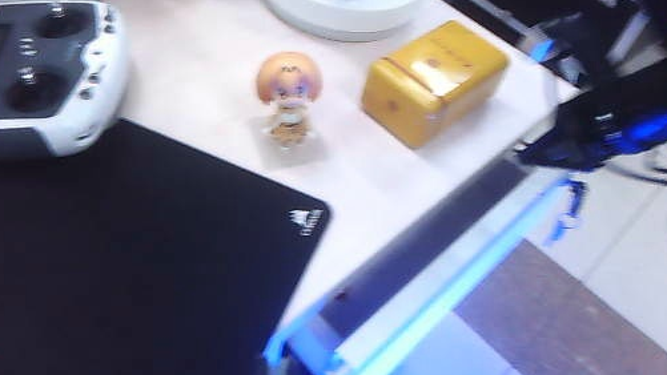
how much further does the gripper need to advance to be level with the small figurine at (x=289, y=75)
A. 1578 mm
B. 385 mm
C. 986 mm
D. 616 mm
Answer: B. 385 mm
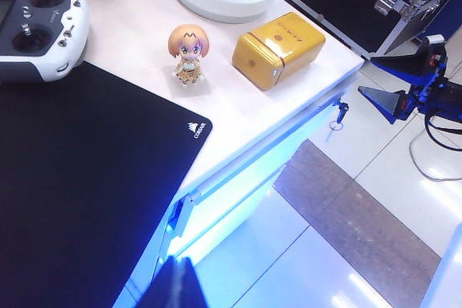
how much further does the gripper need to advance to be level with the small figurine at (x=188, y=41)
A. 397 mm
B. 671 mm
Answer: A. 397 mm
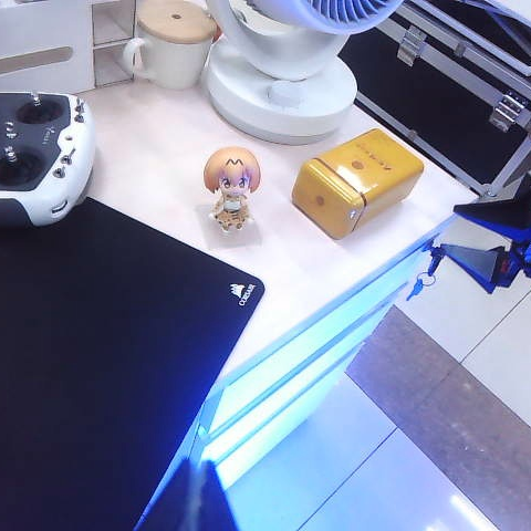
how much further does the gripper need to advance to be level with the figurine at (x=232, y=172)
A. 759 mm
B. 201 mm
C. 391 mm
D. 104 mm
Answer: C. 391 mm
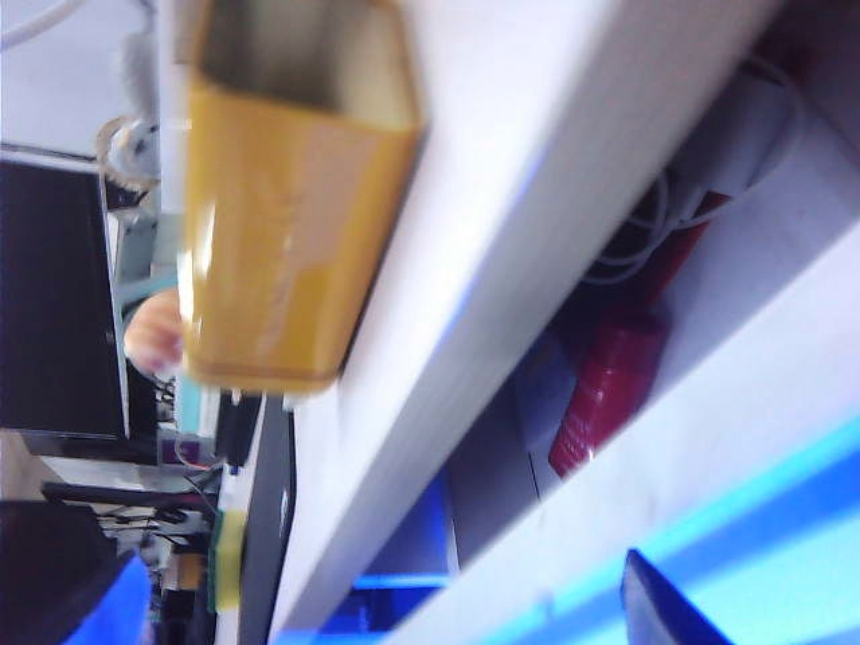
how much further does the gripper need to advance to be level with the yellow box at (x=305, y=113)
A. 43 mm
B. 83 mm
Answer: B. 83 mm
